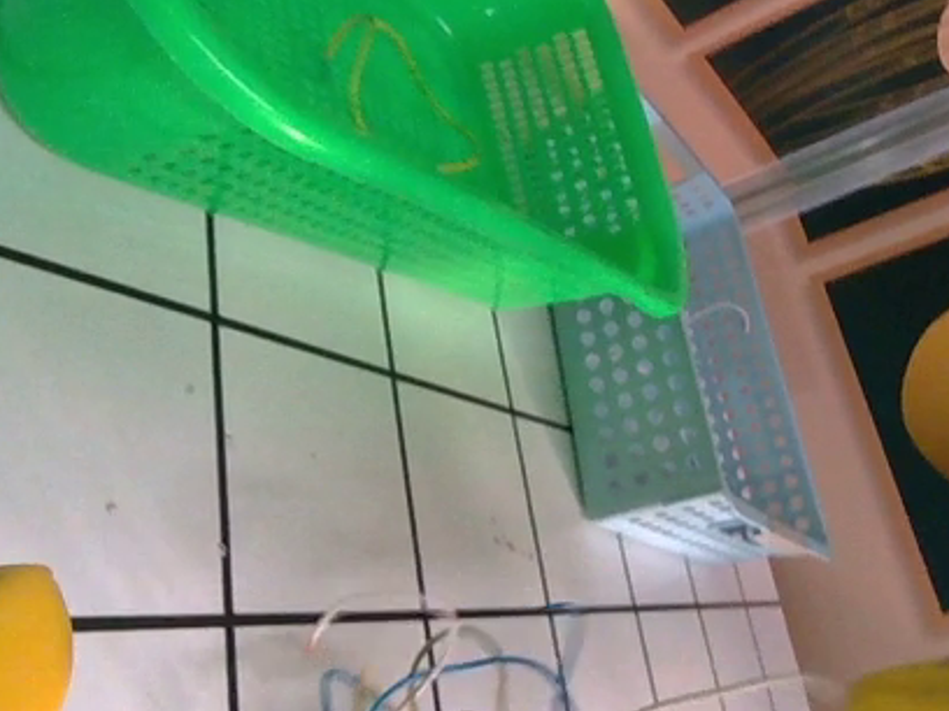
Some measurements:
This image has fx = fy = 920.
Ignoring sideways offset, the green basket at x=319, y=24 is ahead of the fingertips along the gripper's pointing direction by fifteen inches.
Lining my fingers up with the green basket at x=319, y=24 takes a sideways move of four inches left.
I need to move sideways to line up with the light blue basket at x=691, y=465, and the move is four inches right.
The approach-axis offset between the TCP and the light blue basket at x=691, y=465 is twelve inches.
